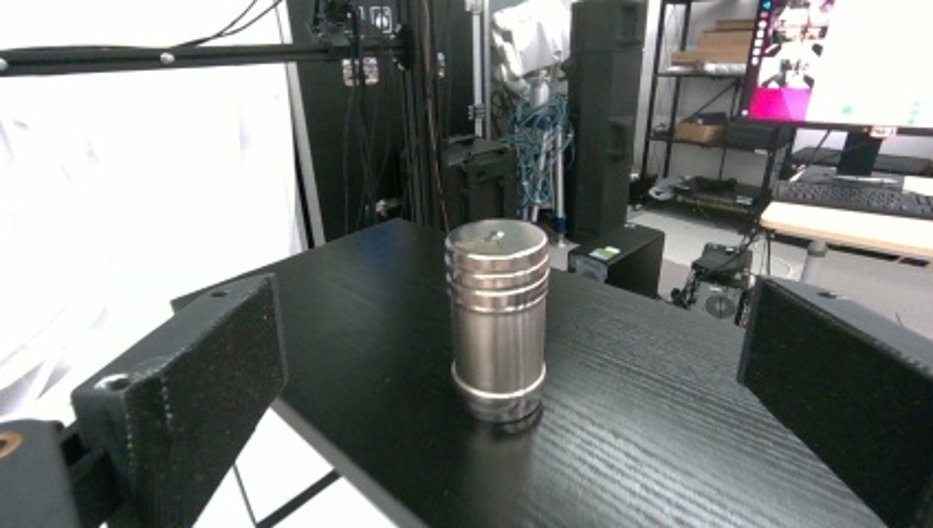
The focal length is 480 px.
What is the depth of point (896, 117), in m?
1.162
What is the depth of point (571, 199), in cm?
253.5
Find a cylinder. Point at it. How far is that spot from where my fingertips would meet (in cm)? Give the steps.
Where the fingertips would meet: pixel (503, 290), depth ~ 11.2 cm
Cylinder: pixel (498, 320), depth ~ 18.5 cm
Ahead = object depth - fingertip depth = 18.5 - 11.2 = 7.3 cm
Right of the fingertips ~ 0.4 cm
Down from the fingertips ~ 1.6 cm
Distance = sqrt(ahead**2 + right**2 + down**2) = sqrt(7.3**2 + 0.4**2 + 1.6**2) = 7.5 cm
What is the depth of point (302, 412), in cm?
21.6
